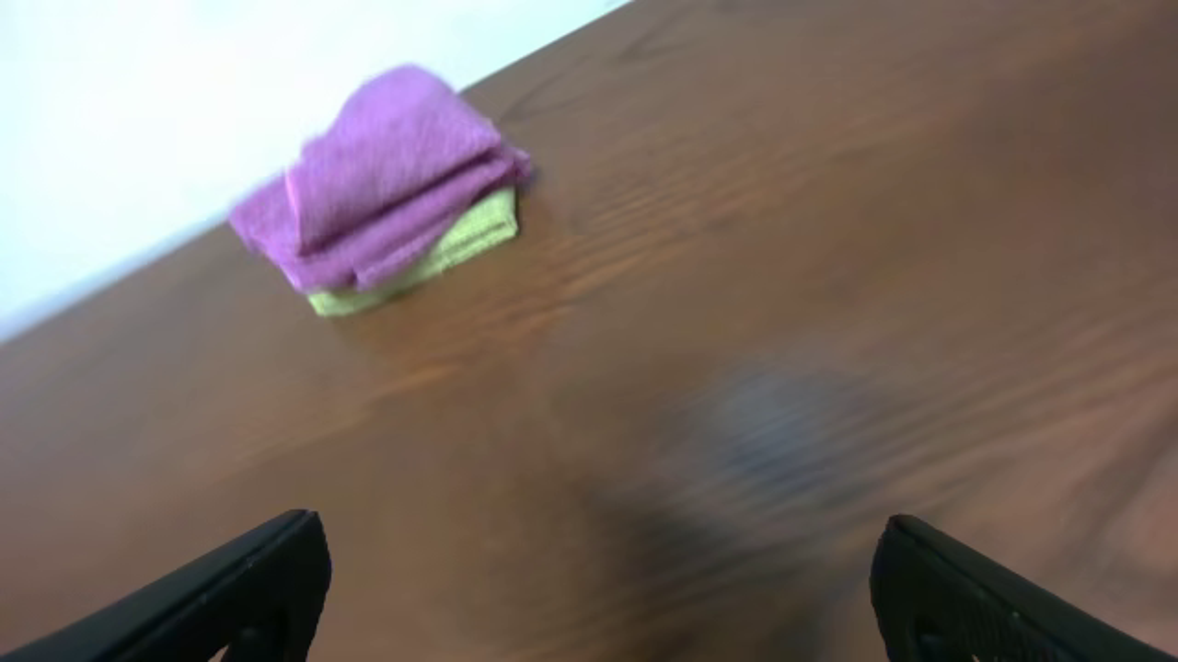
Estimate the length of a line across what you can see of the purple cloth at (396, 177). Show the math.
Real span ≈ 15.3 cm
Edge pixels: (289, 281), (469, 107)
Span in pixels = sqrt((469 - 289)^2 + (281 - 107)^2) = 250 px
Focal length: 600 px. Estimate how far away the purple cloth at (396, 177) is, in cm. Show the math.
Depth = focal length * real span / span in pixels = 600 * 15.3 / 250 = 36.7 cm
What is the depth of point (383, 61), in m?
0.568
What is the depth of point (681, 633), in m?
0.216
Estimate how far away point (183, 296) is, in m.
0.517
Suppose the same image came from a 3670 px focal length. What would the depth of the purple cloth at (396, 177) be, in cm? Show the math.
Depth = focal length * real span / span in pixels = 3670 * 15.3 / 250 = 224.6 cm
